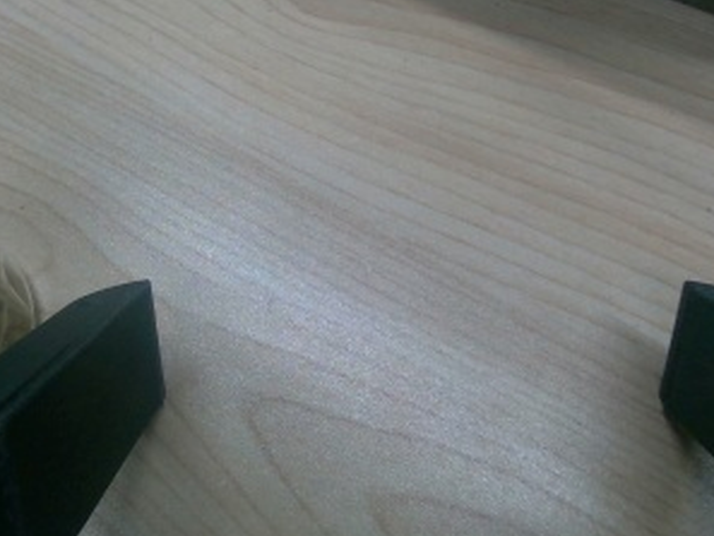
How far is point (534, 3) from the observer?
12.9 centimetres

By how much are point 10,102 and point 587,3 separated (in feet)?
0.459

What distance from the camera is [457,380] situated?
87mm

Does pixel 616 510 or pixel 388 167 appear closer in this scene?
pixel 616 510

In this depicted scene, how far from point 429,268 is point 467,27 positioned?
0.218 ft

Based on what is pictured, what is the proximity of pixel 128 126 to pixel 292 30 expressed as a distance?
45mm

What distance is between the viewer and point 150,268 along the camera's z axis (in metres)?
0.098

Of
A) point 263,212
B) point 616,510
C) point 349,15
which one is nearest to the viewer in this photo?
point 616,510

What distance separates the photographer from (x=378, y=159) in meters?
0.108

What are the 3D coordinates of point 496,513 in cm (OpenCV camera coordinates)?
(2.1, 3.7, 7.8)

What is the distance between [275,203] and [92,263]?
0.119ft

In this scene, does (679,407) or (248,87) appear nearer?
(679,407)

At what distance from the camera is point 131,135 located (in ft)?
0.371

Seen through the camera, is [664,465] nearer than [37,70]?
Yes

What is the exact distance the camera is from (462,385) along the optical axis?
3.42 inches

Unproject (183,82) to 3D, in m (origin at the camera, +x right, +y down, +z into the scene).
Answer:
(-0.040, -0.042, 0.120)

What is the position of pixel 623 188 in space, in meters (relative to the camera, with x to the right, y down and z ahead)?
(0.053, -0.016, 0.103)

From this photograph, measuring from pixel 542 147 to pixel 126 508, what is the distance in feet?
0.330

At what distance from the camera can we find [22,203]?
0.348 feet

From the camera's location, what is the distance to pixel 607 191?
10.3 cm

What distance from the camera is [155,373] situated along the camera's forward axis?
0.272 ft

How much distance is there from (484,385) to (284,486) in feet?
0.117

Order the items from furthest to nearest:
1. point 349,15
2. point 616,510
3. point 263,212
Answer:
1. point 349,15
2. point 263,212
3. point 616,510
